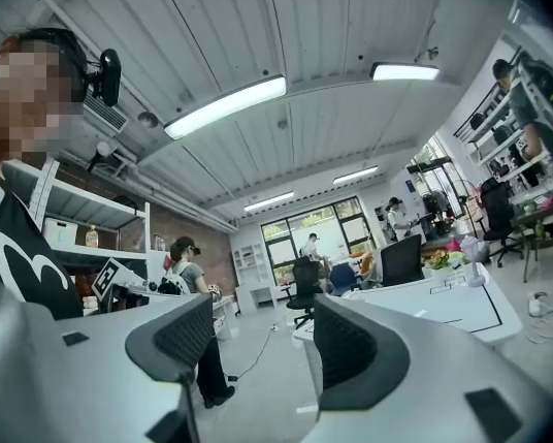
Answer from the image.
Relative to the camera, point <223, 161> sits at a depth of two hundred thirty-nine centimetres.
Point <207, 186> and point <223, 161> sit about seventy-five centimetres from each other.
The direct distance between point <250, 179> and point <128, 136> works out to two hundred twenty-five centimetres.
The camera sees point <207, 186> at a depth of two hundred eighty-eight centimetres.
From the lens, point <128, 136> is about one hundred twenty-seven centimetres away.
